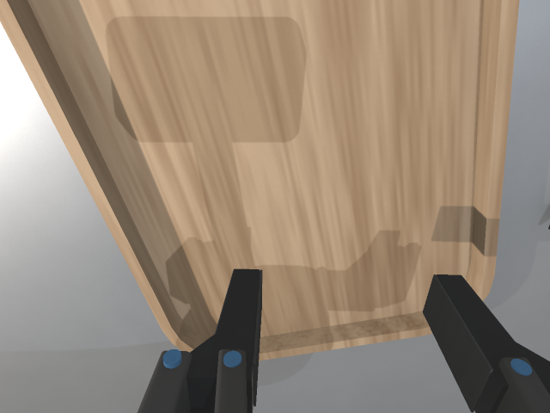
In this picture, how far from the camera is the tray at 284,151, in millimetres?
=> 156 millimetres
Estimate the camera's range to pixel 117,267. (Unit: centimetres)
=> 19.0 centimetres
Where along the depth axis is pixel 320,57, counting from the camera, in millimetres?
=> 138 millimetres
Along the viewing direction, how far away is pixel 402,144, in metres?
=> 0.155 metres
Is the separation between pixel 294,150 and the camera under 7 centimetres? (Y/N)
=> N
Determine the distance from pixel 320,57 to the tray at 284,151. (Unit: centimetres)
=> 4.0 centimetres
